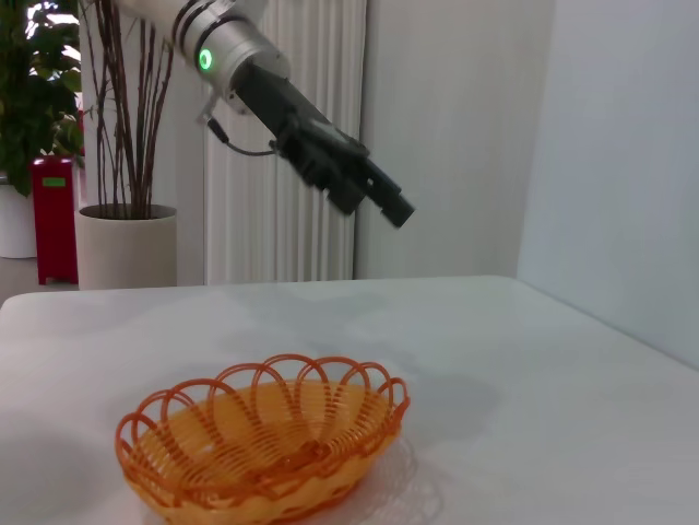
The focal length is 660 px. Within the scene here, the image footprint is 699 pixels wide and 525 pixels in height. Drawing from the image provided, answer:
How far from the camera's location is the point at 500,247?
1.100 metres

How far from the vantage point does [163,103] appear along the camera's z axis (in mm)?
1925

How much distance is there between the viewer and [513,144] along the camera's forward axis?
105.3 centimetres

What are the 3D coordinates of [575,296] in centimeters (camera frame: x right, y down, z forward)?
(25.4, 3.8, 77.2)

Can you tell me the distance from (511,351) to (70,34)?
241.7 cm

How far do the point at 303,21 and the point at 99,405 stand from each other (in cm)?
126.6

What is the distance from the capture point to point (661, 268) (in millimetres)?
649

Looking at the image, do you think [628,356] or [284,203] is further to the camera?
[284,203]

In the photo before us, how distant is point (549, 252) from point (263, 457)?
52.8cm

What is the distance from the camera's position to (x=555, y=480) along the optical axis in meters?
0.412

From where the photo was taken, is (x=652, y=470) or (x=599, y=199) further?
(x=599, y=199)

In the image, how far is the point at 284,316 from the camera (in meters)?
0.689

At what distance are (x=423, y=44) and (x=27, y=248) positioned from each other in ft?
6.701

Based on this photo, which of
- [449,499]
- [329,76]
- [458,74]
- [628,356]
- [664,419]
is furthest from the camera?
[329,76]

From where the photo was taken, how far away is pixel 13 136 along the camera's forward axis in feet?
8.180

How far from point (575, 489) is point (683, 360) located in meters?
0.282

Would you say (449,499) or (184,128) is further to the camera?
(184,128)

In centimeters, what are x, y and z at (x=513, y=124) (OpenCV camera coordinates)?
(24.9, -22.1, 105.2)

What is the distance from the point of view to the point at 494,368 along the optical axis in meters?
0.582

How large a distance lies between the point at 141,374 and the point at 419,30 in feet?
3.534

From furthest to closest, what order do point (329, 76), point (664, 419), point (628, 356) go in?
point (329, 76), point (628, 356), point (664, 419)

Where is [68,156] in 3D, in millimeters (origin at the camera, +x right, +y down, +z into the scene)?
(-1118, -414, 2587)

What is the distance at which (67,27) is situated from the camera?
2480 mm
